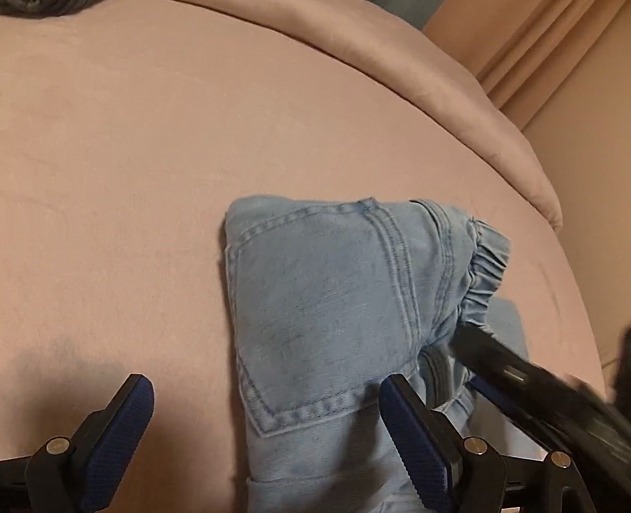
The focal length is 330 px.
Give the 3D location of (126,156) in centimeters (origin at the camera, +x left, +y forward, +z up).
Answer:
(12.5, 19.3, 7.1)

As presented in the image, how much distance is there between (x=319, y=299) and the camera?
14.0 centimetres

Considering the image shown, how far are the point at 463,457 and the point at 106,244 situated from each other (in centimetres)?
18.3

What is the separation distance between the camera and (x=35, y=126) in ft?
0.540

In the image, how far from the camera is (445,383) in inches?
5.74

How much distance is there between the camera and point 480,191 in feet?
1.739

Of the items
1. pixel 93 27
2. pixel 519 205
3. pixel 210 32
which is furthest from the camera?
pixel 519 205

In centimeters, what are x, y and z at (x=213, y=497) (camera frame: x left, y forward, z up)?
(4.2, 11.4, -10.6)

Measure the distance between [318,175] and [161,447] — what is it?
0.791 ft

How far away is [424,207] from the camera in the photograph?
165 mm

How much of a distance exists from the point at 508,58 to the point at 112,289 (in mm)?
1711

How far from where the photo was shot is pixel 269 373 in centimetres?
13.0

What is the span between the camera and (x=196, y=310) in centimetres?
16.1

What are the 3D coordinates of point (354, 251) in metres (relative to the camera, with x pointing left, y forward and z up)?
(-0.017, 0.147, 0.002)

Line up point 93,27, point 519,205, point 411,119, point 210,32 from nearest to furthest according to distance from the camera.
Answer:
point 93,27, point 210,32, point 411,119, point 519,205

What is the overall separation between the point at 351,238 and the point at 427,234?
39 millimetres

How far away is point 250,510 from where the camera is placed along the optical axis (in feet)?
0.341

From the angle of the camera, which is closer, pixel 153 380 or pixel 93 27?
pixel 153 380

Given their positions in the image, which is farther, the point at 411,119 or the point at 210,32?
the point at 411,119

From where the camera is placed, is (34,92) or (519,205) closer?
(34,92)

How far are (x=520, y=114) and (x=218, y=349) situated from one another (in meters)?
1.794

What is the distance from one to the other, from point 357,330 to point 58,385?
0.439ft

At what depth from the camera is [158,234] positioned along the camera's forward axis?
17.4cm
